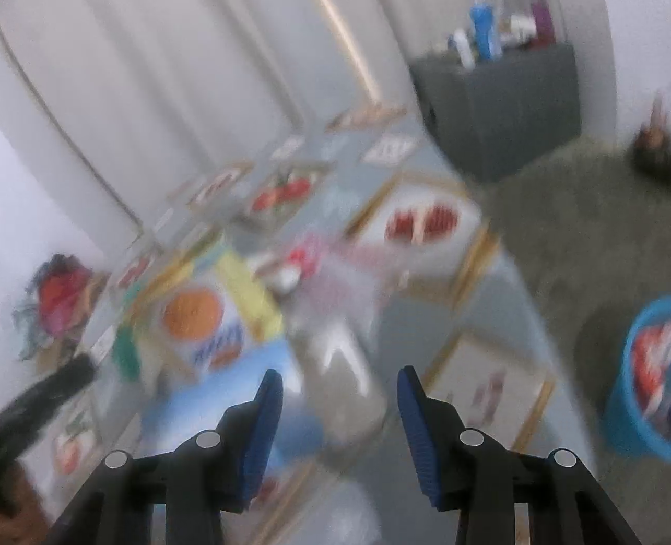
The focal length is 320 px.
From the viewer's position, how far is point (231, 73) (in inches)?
38.24

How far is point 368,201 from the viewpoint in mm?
317

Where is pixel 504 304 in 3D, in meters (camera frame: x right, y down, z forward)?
(0.108, 0.018, 0.186)

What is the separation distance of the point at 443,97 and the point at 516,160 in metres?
0.319

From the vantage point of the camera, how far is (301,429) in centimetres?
18.9

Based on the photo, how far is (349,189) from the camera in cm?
34.9

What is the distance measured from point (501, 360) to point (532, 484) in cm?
11.7

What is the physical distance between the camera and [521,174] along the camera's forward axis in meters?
0.929

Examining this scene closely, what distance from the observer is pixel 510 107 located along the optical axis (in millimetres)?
793

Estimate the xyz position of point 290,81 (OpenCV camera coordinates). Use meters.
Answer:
(-0.163, -0.704, 1.023)

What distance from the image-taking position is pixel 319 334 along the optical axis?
234 millimetres

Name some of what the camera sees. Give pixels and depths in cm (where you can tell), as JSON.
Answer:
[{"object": "grey carpet", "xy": [566, 228], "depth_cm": 72.3}, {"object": "dark cabinet", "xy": [504, 108], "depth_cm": 79.6}, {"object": "blue pack", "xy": [222, 400]}]

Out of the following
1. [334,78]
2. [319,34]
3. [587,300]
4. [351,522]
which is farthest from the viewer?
[334,78]

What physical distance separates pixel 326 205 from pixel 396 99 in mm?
876

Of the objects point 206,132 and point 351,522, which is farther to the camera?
point 206,132

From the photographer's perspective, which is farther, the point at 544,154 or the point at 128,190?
the point at 128,190

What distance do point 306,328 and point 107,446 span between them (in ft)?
0.908

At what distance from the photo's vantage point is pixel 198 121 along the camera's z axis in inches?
42.13
